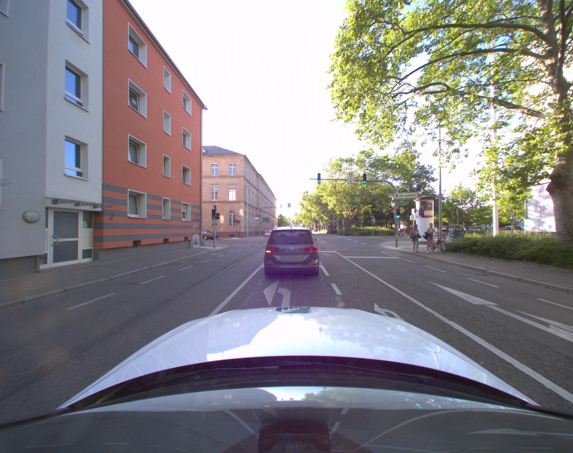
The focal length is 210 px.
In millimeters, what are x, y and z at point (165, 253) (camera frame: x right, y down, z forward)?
(-7469, 1671, 12770)

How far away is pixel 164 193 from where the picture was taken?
13534 millimetres

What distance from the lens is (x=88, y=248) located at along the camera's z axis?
9.08m

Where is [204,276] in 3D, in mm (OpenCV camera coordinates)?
(-2871, 1682, 7131)

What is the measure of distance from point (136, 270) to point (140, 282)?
2.01 m

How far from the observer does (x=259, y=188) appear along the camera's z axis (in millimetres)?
50618

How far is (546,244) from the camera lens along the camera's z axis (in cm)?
789

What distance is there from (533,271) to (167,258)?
48.8 ft

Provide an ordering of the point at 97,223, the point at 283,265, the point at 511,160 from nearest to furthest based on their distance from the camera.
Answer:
the point at 283,265 → the point at 97,223 → the point at 511,160

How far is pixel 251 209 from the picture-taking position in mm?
41406

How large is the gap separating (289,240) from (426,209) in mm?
17112

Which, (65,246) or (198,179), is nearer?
(65,246)

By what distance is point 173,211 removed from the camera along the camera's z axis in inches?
573

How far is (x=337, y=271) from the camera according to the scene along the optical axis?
7531 mm

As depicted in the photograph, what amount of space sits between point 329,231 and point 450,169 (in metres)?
48.0

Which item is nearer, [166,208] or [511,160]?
[511,160]

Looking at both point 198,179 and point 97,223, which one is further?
point 198,179

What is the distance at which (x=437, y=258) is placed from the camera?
35.1 feet

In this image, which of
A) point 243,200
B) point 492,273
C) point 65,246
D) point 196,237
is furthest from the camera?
point 243,200

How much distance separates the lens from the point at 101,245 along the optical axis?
9.27 m

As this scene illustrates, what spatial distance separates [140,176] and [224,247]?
872 cm

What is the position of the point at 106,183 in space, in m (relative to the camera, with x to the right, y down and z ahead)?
(-8.08, -1.80, 9.44)

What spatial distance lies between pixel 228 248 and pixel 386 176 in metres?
30.0
